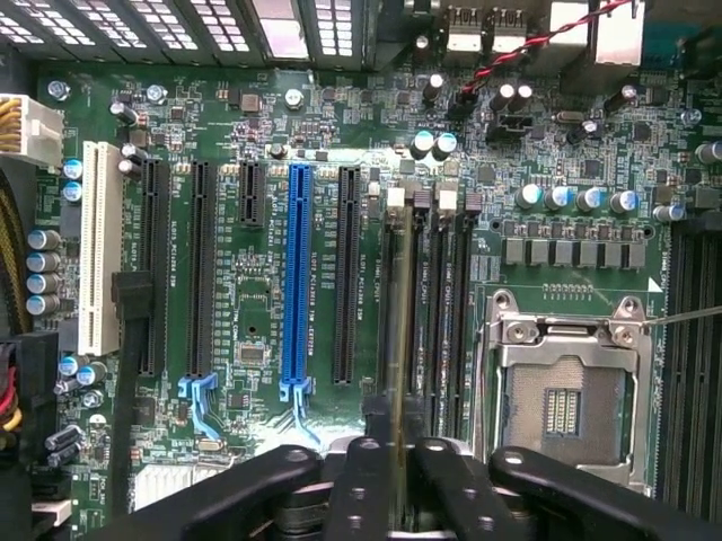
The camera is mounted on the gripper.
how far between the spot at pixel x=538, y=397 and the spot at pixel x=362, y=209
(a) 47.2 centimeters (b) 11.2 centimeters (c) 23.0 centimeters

b

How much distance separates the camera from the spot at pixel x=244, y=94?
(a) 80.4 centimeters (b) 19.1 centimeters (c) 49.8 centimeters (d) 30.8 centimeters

b

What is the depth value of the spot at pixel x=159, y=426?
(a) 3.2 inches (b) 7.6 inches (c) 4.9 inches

b

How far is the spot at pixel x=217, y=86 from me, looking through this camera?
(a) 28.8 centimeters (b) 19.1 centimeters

b

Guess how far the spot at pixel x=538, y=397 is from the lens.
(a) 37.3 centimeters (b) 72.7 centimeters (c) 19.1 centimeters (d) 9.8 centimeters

c

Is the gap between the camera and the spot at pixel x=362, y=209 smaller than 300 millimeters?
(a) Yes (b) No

a

